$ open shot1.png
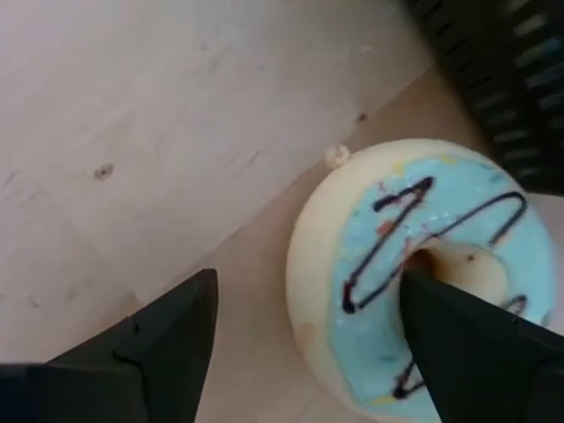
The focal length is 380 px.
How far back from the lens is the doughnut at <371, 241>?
~4.0 inches
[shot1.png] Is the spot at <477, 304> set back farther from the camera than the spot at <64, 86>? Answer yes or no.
no
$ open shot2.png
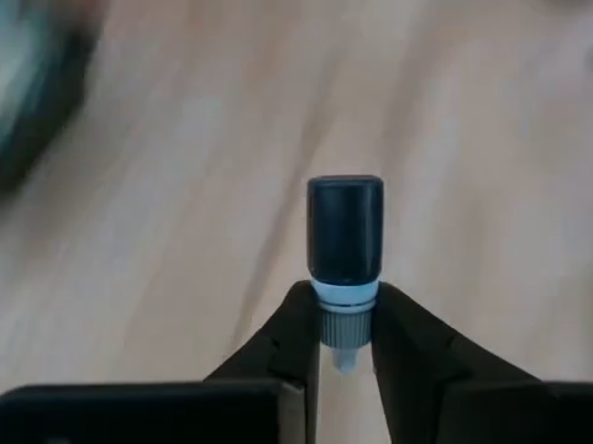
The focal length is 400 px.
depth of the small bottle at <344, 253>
~3.6 inches
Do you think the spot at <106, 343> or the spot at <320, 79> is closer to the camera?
the spot at <106, 343>
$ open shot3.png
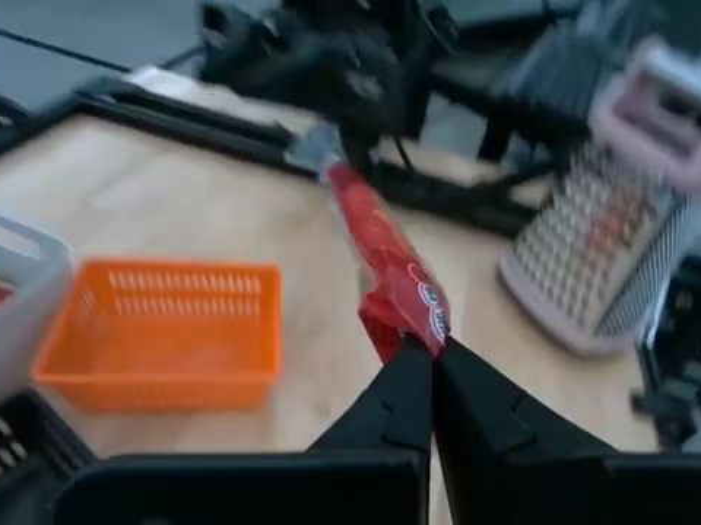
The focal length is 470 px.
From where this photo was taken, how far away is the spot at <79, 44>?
~109.2 inches
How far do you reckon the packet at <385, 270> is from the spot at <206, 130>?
~22.4 inches
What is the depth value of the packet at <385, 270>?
~4.9 inches
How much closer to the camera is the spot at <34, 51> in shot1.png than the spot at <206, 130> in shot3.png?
20.6 inches
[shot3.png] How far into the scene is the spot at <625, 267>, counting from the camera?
~15.4 inches
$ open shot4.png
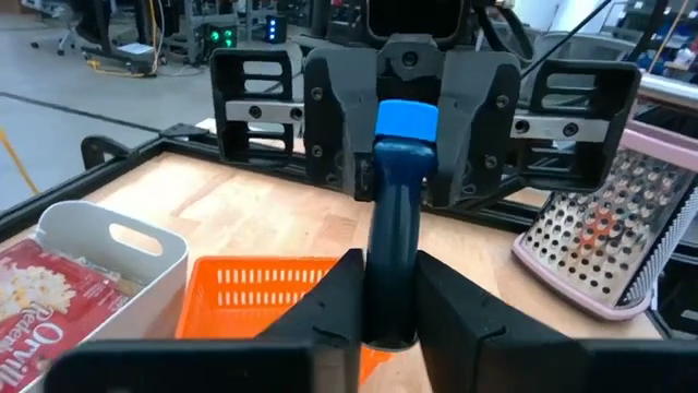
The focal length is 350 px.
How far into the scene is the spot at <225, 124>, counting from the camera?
~6.9 inches
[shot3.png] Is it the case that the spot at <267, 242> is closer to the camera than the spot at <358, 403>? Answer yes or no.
no
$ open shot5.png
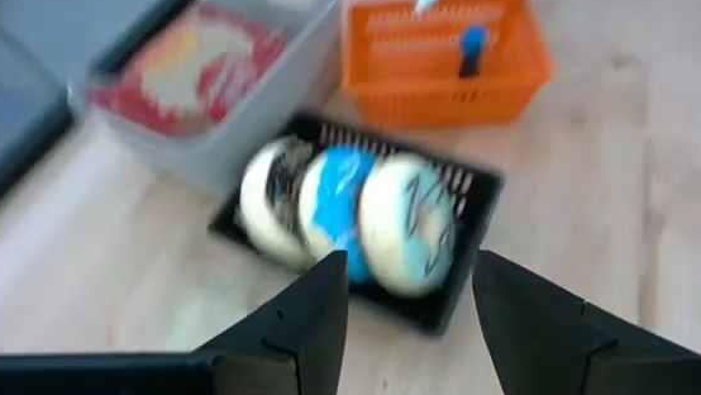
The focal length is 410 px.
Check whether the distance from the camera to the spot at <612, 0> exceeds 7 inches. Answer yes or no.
yes
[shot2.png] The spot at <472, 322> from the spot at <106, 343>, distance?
~7.2 inches
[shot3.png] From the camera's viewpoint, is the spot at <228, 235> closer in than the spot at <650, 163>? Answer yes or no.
no
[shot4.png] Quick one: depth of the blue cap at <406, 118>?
~3.9 inches
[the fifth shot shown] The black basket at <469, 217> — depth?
~10.5 inches
